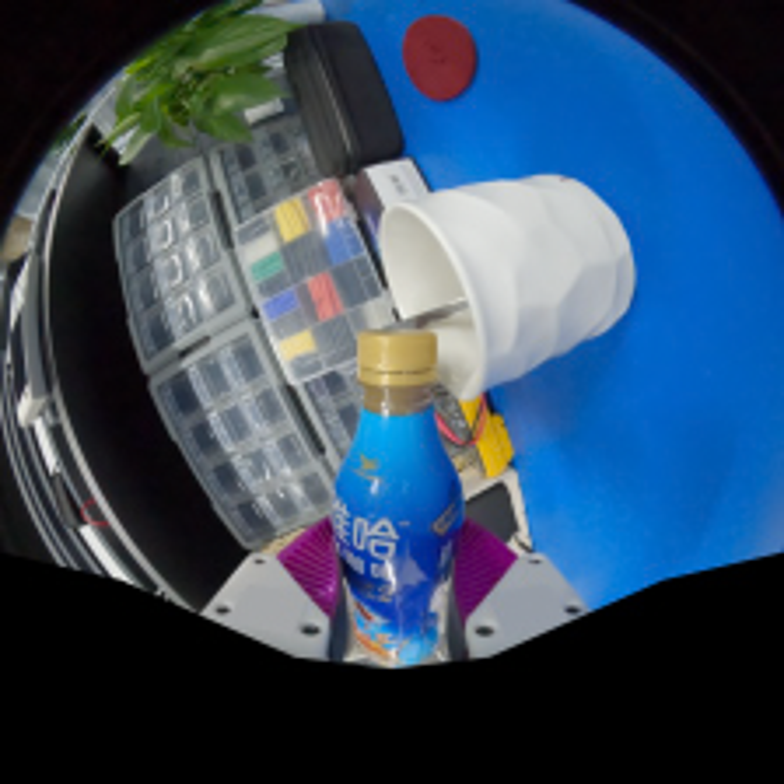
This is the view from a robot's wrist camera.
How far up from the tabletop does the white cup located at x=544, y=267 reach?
Its top is 0.098 m up.
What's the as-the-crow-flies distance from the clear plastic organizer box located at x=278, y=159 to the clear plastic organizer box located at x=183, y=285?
About 0.211 m, straight-line.
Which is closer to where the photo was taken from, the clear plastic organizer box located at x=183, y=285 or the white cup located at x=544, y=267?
It's the white cup.
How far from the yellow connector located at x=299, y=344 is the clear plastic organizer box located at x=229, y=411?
They're about 0.132 m apart.
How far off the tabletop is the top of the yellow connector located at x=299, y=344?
Its top is 0.176 m up.
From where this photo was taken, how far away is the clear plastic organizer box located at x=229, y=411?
Maybe 0.339 m.
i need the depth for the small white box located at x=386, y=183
Close to 0.214 m.
